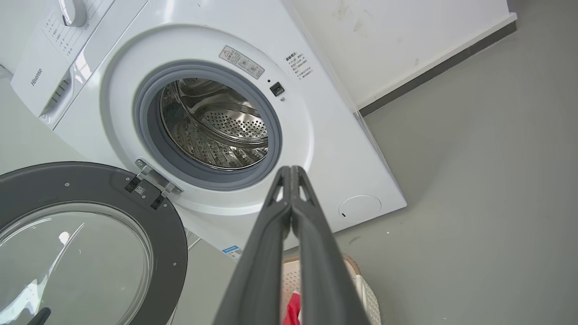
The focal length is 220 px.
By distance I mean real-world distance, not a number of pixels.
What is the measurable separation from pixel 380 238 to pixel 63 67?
83.4 cm

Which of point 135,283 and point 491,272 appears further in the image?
point 135,283

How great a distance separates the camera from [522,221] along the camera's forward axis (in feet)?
1.456

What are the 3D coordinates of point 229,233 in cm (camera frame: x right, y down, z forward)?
(-18.3, 23.1, 71.5)

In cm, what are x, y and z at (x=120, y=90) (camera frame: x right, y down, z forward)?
(-35.1, -15.0, 46.3)

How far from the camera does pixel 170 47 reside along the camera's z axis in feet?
1.325

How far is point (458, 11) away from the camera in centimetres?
80.5

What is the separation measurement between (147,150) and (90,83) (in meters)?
0.184

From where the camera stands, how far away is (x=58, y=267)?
41.9cm

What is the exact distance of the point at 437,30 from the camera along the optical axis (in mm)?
845

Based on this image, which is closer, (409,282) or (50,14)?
(50,14)

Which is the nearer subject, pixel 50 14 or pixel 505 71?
pixel 50 14

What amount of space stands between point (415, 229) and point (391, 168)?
0.248 m

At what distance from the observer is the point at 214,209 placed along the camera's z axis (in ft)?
2.178

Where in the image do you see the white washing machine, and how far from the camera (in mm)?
(334,148), 497 mm

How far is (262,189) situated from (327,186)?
175 mm

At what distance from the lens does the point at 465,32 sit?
2.763 feet

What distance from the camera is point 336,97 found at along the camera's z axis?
0.426 metres
